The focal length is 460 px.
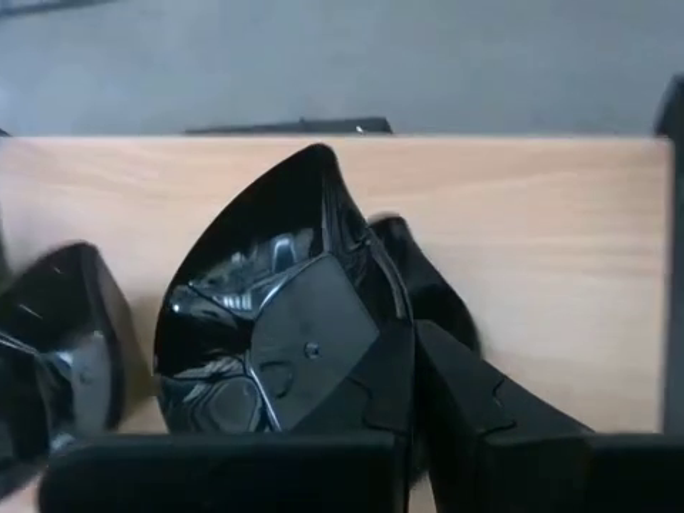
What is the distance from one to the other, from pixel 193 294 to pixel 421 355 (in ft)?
0.226

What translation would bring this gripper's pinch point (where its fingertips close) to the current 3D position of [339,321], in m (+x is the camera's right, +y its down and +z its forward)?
(-0.017, -0.003, 0.009)

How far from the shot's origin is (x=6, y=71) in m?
2.203

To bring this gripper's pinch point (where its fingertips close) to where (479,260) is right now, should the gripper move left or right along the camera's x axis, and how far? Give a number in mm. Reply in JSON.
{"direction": "right", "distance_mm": 35}

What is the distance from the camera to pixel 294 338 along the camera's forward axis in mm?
119

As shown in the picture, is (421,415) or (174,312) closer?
(421,415)

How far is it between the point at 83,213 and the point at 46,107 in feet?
6.972

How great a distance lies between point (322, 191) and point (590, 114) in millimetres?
1183

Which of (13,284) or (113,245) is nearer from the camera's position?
(13,284)

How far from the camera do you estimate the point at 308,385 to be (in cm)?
11.5

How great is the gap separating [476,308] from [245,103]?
151.6 centimetres

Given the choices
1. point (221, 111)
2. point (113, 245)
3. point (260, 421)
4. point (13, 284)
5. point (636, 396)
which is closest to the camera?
point (260, 421)

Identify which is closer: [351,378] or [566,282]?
[351,378]

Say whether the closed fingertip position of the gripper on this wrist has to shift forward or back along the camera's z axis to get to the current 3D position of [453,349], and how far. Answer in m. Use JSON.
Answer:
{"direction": "back", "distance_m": 0.021}

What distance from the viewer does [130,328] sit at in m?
0.217

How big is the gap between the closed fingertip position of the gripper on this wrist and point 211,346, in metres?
0.053

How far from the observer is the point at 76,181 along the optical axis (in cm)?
28.2

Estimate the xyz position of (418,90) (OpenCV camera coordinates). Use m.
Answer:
(0.213, -0.461, 1.287)

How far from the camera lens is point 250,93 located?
1.553 m

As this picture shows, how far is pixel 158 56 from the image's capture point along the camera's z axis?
1.793 m

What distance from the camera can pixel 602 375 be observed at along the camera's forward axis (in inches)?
5.74

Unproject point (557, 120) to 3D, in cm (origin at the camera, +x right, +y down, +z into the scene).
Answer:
(53.4, -33.6, 112.0)

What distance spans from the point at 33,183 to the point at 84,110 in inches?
73.58

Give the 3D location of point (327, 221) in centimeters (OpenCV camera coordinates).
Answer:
(-0.4, -0.9, 12.4)

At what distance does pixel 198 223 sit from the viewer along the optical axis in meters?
0.235

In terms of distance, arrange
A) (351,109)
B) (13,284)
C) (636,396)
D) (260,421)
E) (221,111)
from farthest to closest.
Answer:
(221,111)
(351,109)
(13,284)
(636,396)
(260,421)

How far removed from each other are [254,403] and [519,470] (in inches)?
3.19
